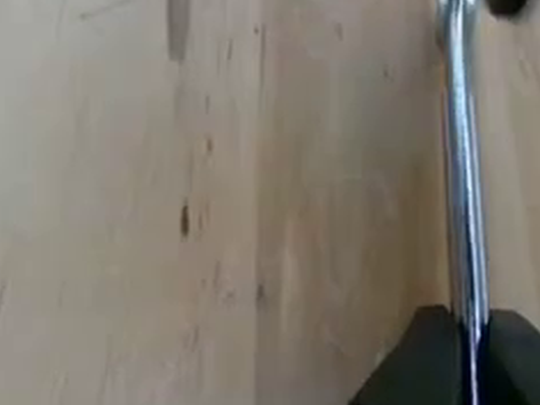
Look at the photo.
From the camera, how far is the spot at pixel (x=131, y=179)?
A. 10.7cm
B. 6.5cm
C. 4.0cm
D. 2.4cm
A. 10.7cm
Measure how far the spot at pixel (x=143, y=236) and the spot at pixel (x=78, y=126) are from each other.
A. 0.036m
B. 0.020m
B. 0.020m
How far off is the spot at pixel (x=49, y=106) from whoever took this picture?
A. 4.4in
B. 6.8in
A. 4.4in
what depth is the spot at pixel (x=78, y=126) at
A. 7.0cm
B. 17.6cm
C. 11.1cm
C. 11.1cm
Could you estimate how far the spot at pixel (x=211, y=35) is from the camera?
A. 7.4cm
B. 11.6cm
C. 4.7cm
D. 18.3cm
B. 11.6cm
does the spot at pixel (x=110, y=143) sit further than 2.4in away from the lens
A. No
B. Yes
B. Yes
